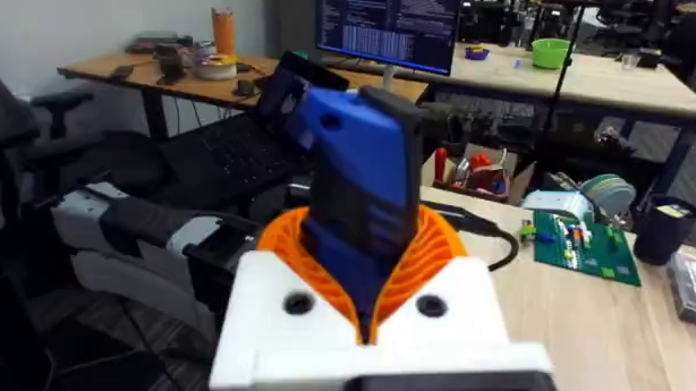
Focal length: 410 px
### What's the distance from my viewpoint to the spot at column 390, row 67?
1748 millimetres or so.

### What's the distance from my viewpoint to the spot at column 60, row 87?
2028 millimetres or so.

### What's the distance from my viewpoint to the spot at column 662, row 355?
563 millimetres or so.

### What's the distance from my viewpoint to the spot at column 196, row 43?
2052 millimetres or so.

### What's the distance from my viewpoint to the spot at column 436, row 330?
130 millimetres or so.

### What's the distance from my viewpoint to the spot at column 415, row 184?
159 millimetres or so.

